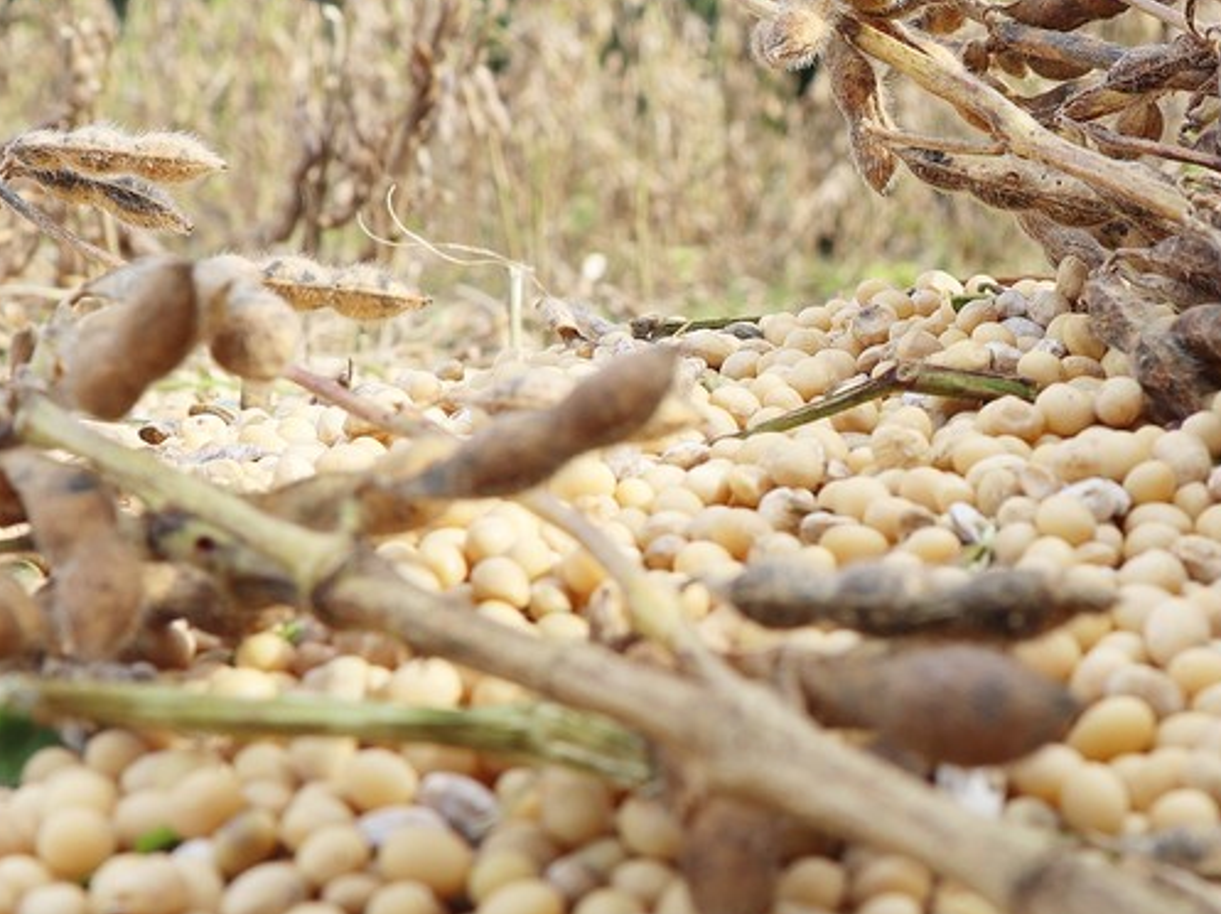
<question>Taking depth into account, what's the distance between the dried soybean pod @ [939, 699] and the spot at pixel [367, 853]?
(A) 56 mm
(B) 84 mm</question>
<answer>B</answer>
<question>At what distance from the camera does the dried soybean pod @ [939, 699] appear?
(A) 471 mm
(B) 726 mm
(C) 306 mm</question>
<answer>C</answer>
<question>How far is the spot at pixel [608, 868] from where the picture was taken?
(A) 169 mm
(B) 338 mm
(C) 675 mm</question>
<answer>B</answer>
<question>What's the camera's distance to the spot at pixel [367, 853]?
(A) 344 mm
(B) 193 mm
(C) 109 mm</question>
<answer>A</answer>
<question>Work out how far the spot at pixel [608, 868] is from the spot at pixel [369, 789].
(A) 12 mm
(B) 37 mm
(C) 21 mm
(D) 7 mm</question>
<answer>B</answer>
